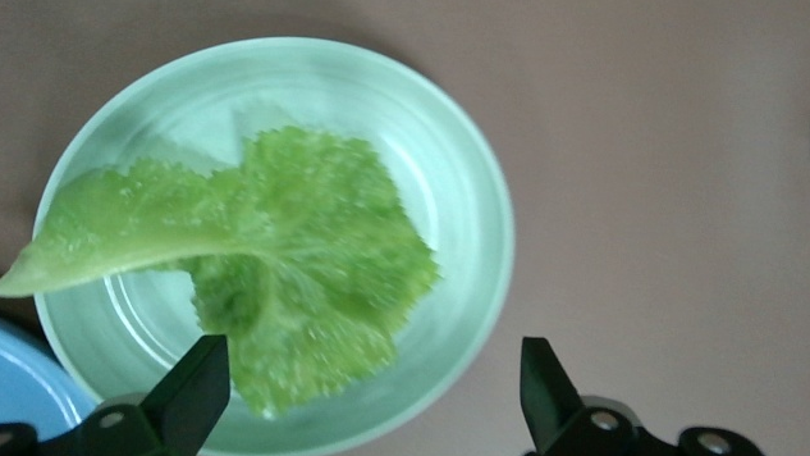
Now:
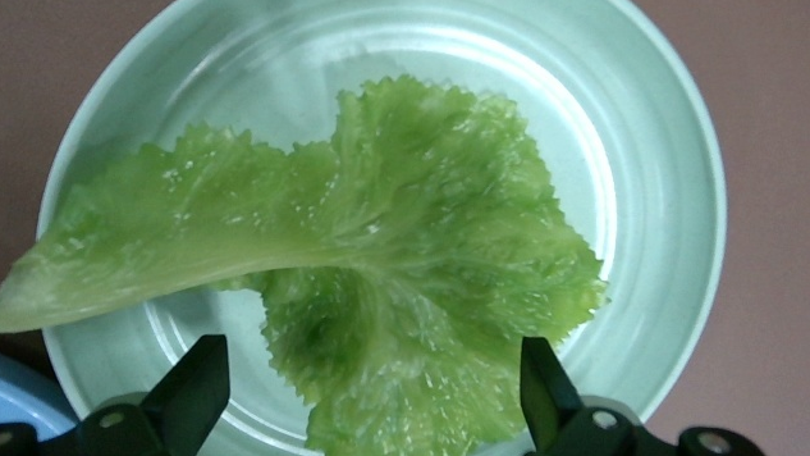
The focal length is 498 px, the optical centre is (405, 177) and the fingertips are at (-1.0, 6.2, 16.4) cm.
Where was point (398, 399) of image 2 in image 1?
[288, 346]
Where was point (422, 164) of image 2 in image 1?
[303, 184]
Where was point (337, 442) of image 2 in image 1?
[242, 374]
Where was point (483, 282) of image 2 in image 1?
[349, 265]
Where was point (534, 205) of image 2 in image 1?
[386, 211]
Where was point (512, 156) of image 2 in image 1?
[369, 178]
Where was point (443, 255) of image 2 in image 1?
[319, 246]
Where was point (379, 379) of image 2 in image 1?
[271, 329]
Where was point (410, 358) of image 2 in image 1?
[293, 315]
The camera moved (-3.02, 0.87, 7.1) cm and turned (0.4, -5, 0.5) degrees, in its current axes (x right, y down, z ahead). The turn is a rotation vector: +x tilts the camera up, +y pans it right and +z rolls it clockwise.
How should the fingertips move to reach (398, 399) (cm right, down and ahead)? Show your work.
Match in image 1: (288, 346)
Lens distortion: small
Corrected for the turn = (288, 346) rotated by (-0.4, 5, -0.5) degrees = (334, 348)
Shift in x = 334 - 398 = -64 px
Pixels from centre = 334 - 405 = -71 px
Depth = (focal length * move right - pixels from centre * move ahead) / shift = (498 * (-3.02) - (-71) * 7.1) / (-64) = (-1503.96 - (-504.1)) / (-64) = -999.86 / (-64) = 15.6 cm
Right of the camera = (x - centre x) * depth / focal length = (398 - 405) * 15.6 / 498 = -0.2 cm
Down from the camera = (y - centre y) * depth / focal length = (399 - 177) * 15.6 / 498 = 7.0 cm
From the fingertips = (right, down, depth) - fingertips = (-0.2, 7.0, 15.6) - (-1.0, 6.2, 16.4) = (0.8, 0.8, -0.8) cm
Would the fingertips close on that exact spot? yes
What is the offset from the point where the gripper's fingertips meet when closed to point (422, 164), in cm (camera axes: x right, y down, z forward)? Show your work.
Match in image 1: (303, 184)
Lens distortion: small
Corrected for the turn = (303, 184) rotated by (-0.4, 5, -0.5) degrees = (348, 188)
Shift in x = 348 - 422 = -74 px
Pixels from centre = 348 - 405 = -57 px
Depth = (focal length * move right - pixels from centre * move ahead) / shift = (498 * (-3.02) - (-57) * 7.1) / (-74) = (-1503.96 - (-404.7)) / (-74) = -1099.26 / (-74) = 14.9 cm
Right of the camera = (x - centre x) * depth / focal length = (422 - 405) * 14.9 / 498 = 0.5 cm
Down from the camera = (y - centre y) * depth / focal length = (164 - 177) * 14.9 / 498 = -0.4 cm
From the fingertips = (right, down, depth) - fingertips = (0.5, -0.4, 14.9) - (-1.0, 6.2, 16.4) = (1.5, -6.6, -1.5) cm
Would the fingertips close on that exact spot? no
